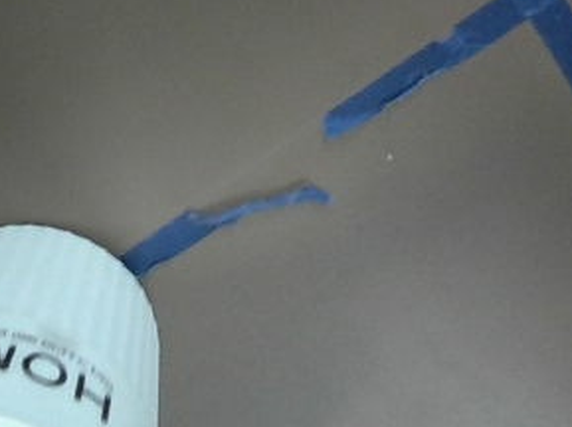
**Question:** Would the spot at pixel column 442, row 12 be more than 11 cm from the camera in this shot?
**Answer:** Yes

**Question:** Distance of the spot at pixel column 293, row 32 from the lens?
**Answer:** 24.4 cm

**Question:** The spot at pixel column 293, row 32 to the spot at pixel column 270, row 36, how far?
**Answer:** 0.6 cm

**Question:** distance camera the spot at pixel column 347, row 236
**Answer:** 26.8 cm

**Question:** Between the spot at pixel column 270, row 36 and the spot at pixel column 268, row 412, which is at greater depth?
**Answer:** The spot at pixel column 268, row 412

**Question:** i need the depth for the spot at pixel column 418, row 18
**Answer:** 24.6 cm

